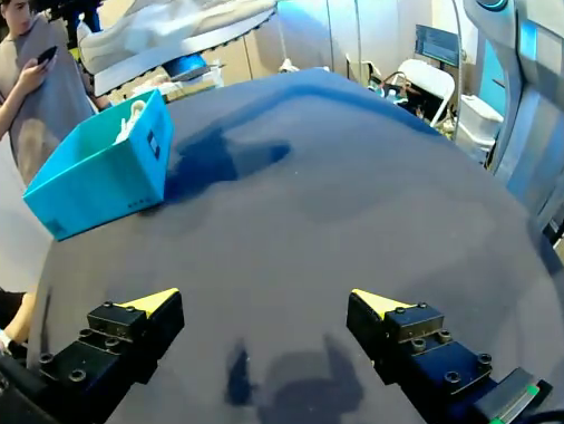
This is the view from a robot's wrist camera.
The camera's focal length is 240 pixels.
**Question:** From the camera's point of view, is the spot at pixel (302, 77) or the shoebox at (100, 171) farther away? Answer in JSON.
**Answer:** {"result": "spot at pixel (302, 77)"}

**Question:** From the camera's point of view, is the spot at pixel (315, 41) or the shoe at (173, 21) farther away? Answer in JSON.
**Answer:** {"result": "spot at pixel (315, 41)"}

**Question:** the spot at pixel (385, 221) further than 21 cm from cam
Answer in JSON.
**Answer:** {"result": true}

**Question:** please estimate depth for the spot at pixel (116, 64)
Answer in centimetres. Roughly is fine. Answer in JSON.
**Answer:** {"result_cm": 20}

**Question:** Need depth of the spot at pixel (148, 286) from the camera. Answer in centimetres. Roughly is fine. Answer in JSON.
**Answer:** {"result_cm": 28}

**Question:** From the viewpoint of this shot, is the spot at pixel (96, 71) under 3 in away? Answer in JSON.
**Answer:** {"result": false}

